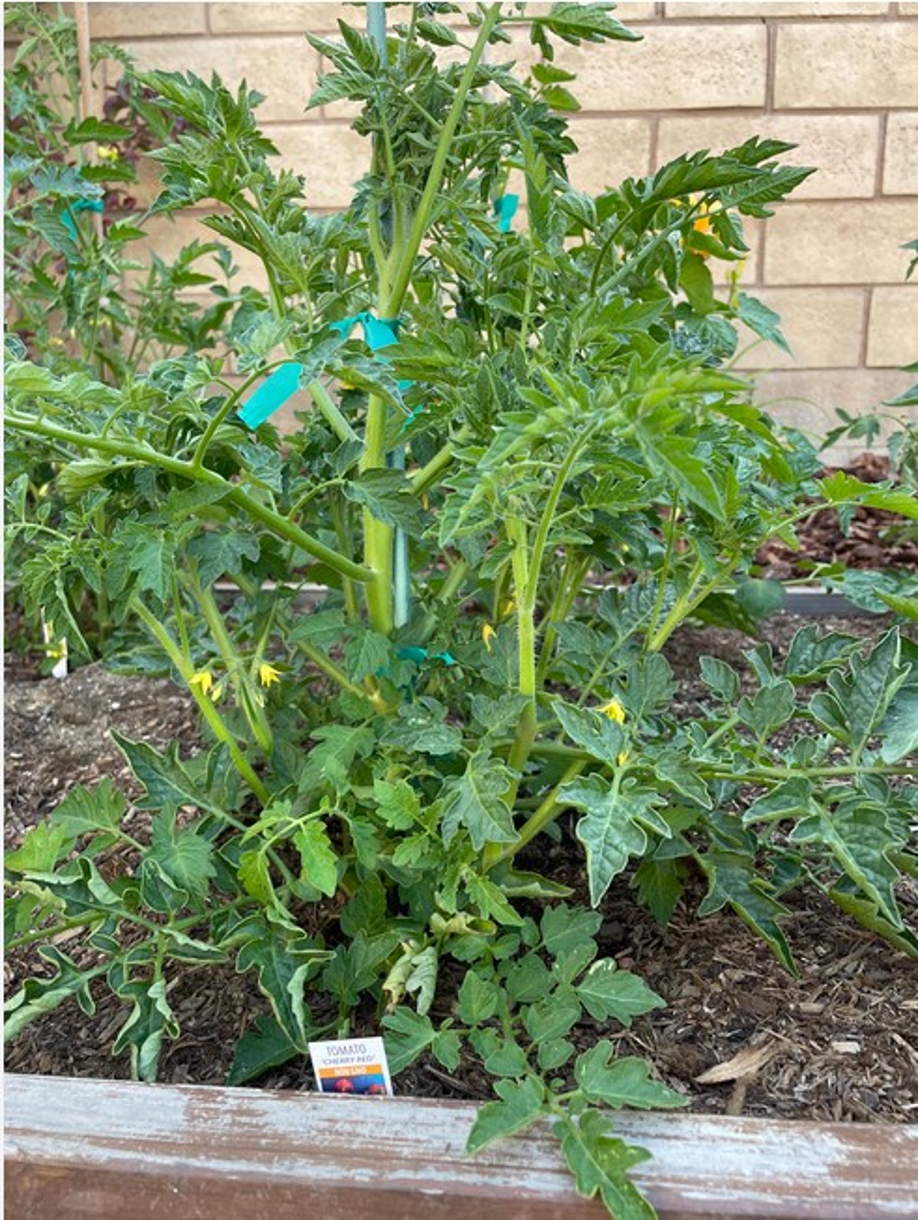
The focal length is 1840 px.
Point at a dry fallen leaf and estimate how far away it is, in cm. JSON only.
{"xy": [739, 1065], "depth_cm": 130.5}
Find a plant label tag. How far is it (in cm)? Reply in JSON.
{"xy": [352, 1067], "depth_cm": 124.4}
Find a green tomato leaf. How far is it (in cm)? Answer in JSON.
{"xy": [608, 827], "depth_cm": 114.8}
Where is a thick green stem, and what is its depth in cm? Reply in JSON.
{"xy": [202, 700], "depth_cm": 134.9}
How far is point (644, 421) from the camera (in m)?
1.025
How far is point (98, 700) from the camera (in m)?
1.951
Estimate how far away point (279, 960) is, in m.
1.279
